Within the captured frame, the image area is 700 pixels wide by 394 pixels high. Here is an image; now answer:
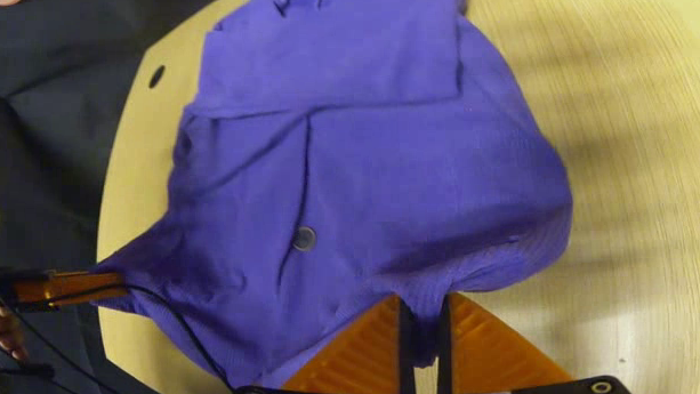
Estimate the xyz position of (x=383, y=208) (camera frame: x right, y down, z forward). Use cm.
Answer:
(2.2, 0.9, 25.1)

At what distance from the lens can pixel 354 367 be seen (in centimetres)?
9.8

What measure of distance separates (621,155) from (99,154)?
107.3 centimetres

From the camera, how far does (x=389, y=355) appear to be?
0.342 feet

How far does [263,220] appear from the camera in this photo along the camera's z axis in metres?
0.297

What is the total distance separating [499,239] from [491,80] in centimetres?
12.5

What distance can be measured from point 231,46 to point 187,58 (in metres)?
0.166

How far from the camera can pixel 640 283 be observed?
6.32 inches

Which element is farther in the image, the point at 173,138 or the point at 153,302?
the point at 173,138

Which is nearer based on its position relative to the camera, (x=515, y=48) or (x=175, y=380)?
(x=515, y=48)

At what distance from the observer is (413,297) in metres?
0.144

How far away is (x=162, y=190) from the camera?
451 millimetres

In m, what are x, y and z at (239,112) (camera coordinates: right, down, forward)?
(-0.112, -0.090, 0.343)

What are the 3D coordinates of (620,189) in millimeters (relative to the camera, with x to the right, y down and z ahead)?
(163, 0, 180)

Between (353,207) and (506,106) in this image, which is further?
(353,207)

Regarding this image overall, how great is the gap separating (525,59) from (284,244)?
24.4cm

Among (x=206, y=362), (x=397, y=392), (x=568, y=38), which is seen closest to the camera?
(x=397, y=392)

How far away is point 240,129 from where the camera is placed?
345mm

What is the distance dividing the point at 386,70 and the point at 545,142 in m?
0.138

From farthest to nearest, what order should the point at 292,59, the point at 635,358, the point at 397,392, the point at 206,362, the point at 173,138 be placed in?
the point at 173,138, the point at 292,59, the point at 206,362, the point at 635,358, the point at 397,392

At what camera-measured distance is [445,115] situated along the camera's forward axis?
0.793 feet

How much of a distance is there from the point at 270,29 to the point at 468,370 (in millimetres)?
431

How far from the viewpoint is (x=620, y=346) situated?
157 millimetres
